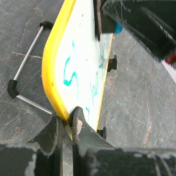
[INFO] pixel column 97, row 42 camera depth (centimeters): 20
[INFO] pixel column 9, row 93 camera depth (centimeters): 22
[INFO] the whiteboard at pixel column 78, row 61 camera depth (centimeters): 13
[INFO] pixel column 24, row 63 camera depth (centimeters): 25
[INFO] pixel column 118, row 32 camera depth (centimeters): 19
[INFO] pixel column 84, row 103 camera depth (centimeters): 15
